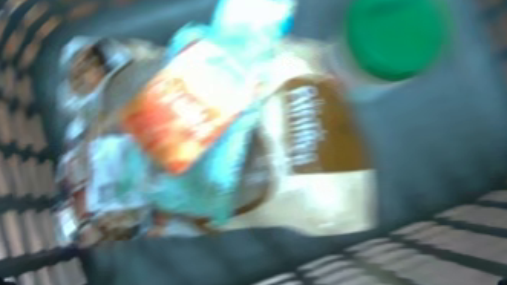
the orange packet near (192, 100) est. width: 6 cm
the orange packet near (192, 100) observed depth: 32 cm
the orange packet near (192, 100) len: 8 cm
